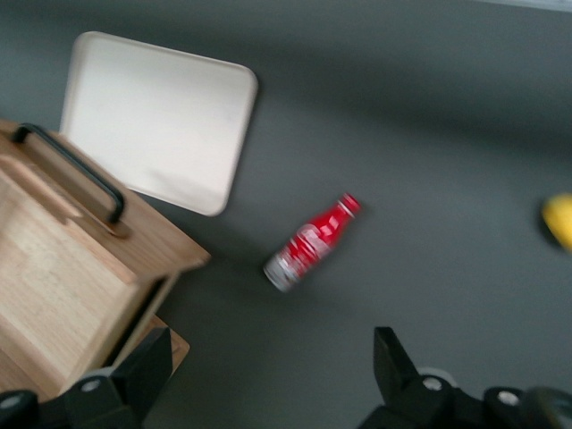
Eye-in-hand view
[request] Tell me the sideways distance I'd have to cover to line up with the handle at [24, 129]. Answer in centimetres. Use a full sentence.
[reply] The arm's lateral step to align the jaws with the handle at [24, 129] is 30 centimeters to the left.
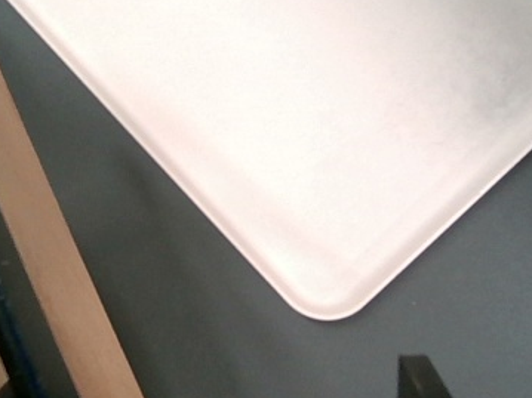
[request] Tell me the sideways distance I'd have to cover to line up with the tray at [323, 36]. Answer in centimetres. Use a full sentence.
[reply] The arm's lateral step to align the jaws with the tray is 5 centimeters to the right.
